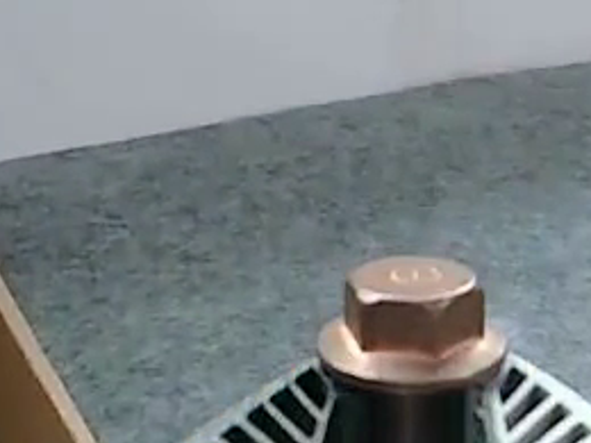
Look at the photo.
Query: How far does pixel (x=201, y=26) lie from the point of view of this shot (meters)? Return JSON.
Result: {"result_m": 0.588}
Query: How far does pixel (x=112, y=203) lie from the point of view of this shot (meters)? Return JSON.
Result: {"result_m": 0.540}
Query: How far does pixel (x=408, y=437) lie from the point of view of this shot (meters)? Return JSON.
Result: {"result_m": 0.118}
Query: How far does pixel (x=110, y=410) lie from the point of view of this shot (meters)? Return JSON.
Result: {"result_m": 0.411}
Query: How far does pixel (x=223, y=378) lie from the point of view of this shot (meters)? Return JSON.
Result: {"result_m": 0.433}
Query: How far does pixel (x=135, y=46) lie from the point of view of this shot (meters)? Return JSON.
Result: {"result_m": 0.575}
